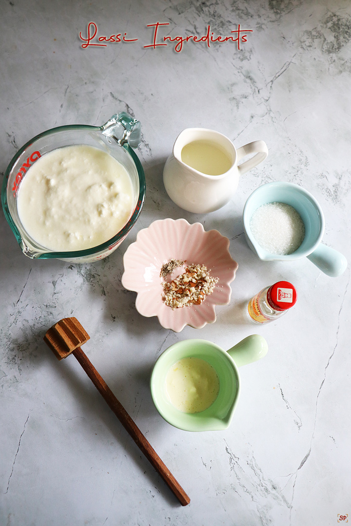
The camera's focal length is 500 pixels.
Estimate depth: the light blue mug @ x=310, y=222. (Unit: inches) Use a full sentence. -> The light blue mug @ x=310, y=222 lies at roughly 19.1 in from the camera.
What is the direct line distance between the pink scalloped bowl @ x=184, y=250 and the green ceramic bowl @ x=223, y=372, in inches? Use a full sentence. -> Measured in 3D, the distance from the pink scalloped bowl @ x=184, y=250 to the green ceramic bowl @ x=223, y=372 is 4.8 in.
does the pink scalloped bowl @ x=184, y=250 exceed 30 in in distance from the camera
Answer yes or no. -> No
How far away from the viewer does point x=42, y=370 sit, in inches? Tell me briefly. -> Measured from the camera, point x=42, y=370 is 19.0 in away.
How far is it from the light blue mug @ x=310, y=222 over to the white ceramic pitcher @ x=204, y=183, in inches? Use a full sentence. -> The distance of the light blue mug @ x=310, y=222 from the white ceramic pitcher @ x=204, y=183 is about 4.6 in.
